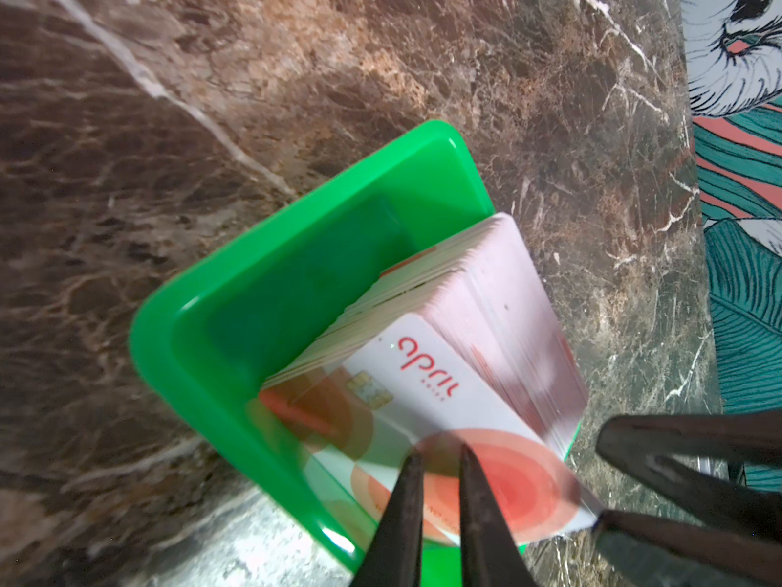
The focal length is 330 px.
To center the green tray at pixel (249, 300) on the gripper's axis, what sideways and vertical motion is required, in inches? 2.3 inches left, 1.5 inches up
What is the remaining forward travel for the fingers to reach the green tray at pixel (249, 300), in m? 0.026 metres
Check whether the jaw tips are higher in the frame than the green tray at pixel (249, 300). no
